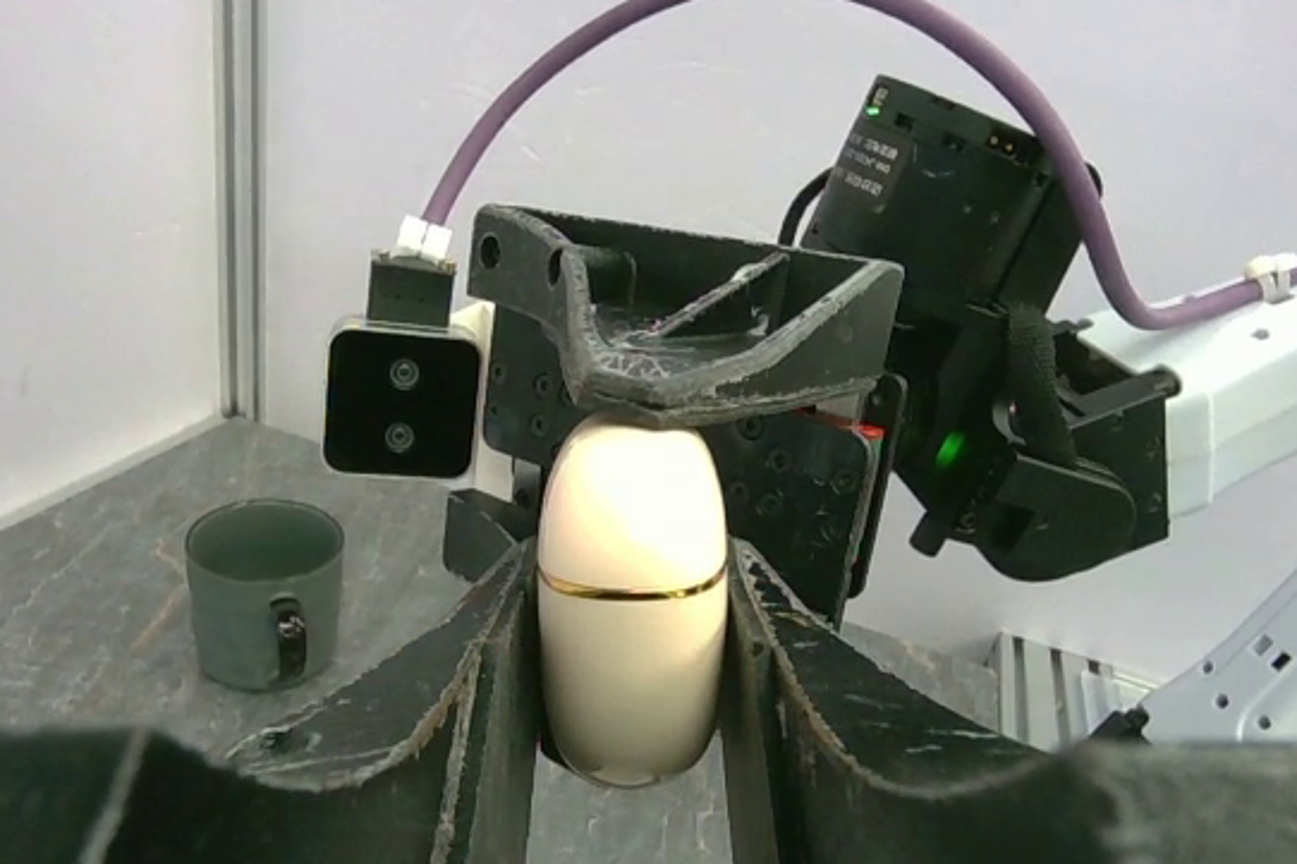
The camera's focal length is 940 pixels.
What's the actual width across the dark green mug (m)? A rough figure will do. Approx. 0.08 m.
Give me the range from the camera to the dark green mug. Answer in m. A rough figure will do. Approx. 0.52 m.
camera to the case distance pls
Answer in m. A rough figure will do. Approx. 0.11 m.
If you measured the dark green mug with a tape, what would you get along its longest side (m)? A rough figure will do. Approx. 0.12 m.
